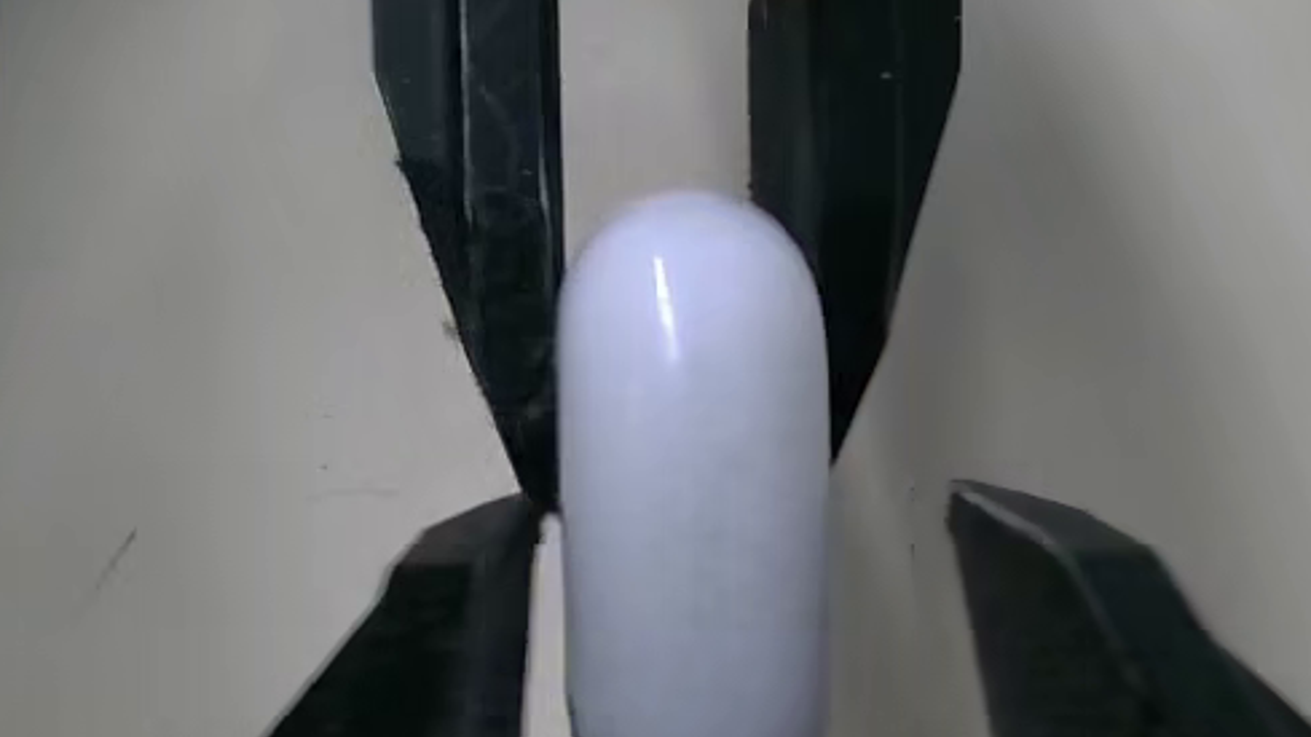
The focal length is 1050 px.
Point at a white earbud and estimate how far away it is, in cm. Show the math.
Location: (695, 368)
Edges: (564, 522), (827, 517)
Span in the image = √((827 - 564)² + (522 - 517)²) = 263 px
True span ≈ 2.1 cm
Distance = focal length · true span / span in the image = 1050 · 2.1 / 263 = 8.4 cm
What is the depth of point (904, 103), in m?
0.096
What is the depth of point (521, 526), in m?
0.087
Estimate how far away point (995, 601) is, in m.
0.089
